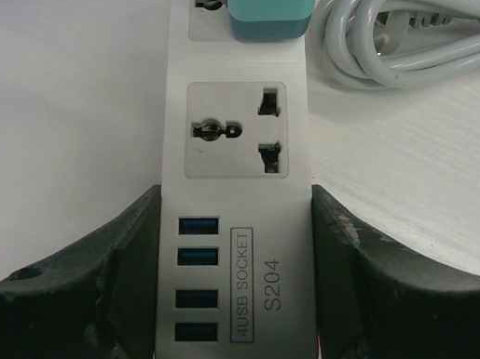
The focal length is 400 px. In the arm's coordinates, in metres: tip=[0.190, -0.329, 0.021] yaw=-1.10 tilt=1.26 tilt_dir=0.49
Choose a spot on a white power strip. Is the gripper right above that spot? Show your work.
White power strip: at (236, 256)
Going straight down, the gripper lands at: (238, 193)
Gap right in the image ~ 0.000 m
Gap up in the image ~ -0.025 m
Image right, in the arm's axes = (cos(yaw), sin(yaw)) = (cos(-1.10), sin(-1.10)) = (0.454, -0.891)
Image up, in the arm's axes = (-sin(yaw), cos(yaw)) = (0.891, 0.454)
Move = gap right * image right + gap up * image up = 0.000 * (0.454, -0.891) + (-0.025) * (0.891, 0.454) = (-0.022, -0.011) m
Goal = tip + move = (0.190, -0.329) + (-0.022, -0.011) = (0.168, -0.340) m
Distance to move = sqrt((-0.022)**2 + (-0.011)**2) = 0.025 m
Lined up (within 0.02 m)? 0.025 >= 0.02, so no
